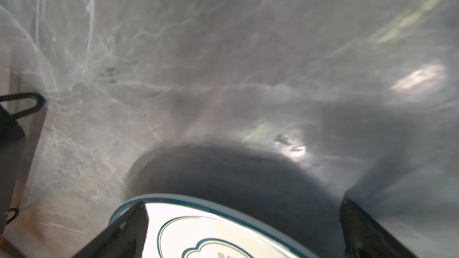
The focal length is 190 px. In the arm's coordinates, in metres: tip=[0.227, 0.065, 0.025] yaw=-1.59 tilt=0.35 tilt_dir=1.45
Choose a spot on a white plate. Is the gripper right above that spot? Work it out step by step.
White plate: at (206, 241)
Where the gripper would land: (257, 181)
Error right in the picture ≈ -0.033 m
Error up in the picture ≈ -0.055 m
Picture right, in the arm's axes = (cos(yaw), sin(yaw)) = (cos(-1.59), sin(-1.59)) = (-0.019, -1.000)
Picture up, in the arm's axes = (-sin(yaw), cos(yaw)) = (1.000, -0.019)
Move = error right × picture right + error up × picture up = -0.033 × (-0.019, -1.000) + (-0.055) × (1.000, -0.019) = (-0.054, 0.034) m
Goal = tip + move = (0.227, 0.065) + (-0.054, 0.034) = (0.173, 0.099) m
Distance to move = √((-0.054)² + 0.034²) = 0.064 m
Lined up (within 0.02 m)? 0.064 ≥ 0.02, so no
